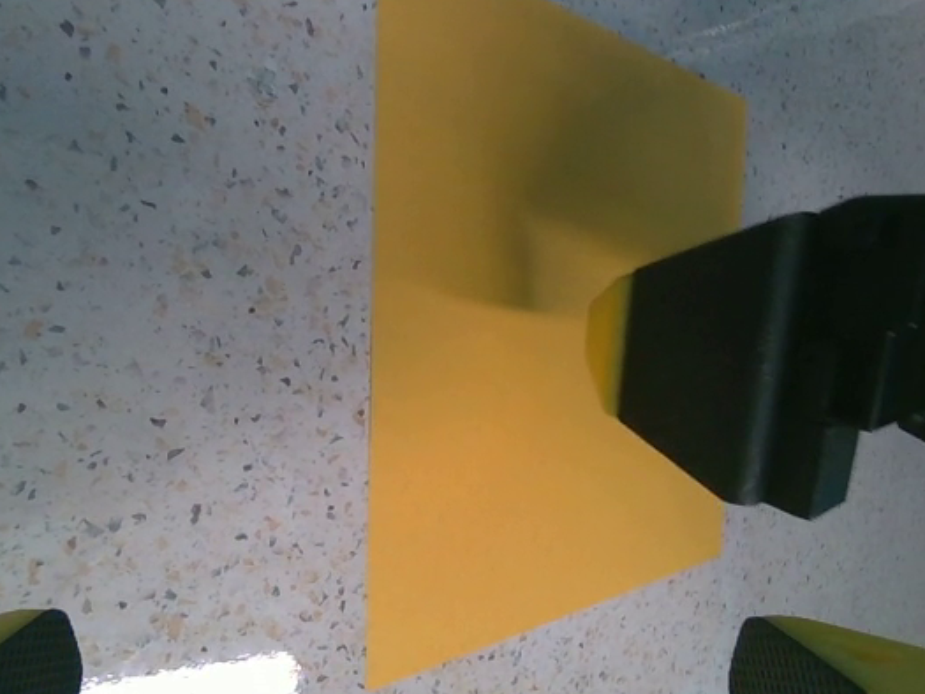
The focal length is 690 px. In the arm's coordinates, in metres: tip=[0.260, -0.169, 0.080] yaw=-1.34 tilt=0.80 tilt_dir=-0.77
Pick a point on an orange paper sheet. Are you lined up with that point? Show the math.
Orange paper sheet: pixel (552, 157)
Spot straight below the gripper: (187, 534)
Gap right in the picture ~ 0.118 m
Gap up in the picture ~ 0.099 m
Picture right, in the arm's axes = (cos(yaw), sin(yaw)) = (cos(-1.34), sin(-1.34)) = (0.229, -0.973)
Picture up, in the arm's axes = (-sin(yaw), cos(yaw)) = (0.973, 0.229)
Move = gap right * picture right + gap up * picture up = 0.118 * (0.229, -0.973) + 0.099 * (0.973, 0.229) = (0.123, -0.092) m
New position = tip + move = (0.260, -0.169) + (0.123, -0.092) = (0.383, -0.261) m
Length of the move = sqrt(0.123**2 + (-0.092)**2) = 0.154 m
Lined up (within 0.02 m)? 0.154 >= 0.02, so no
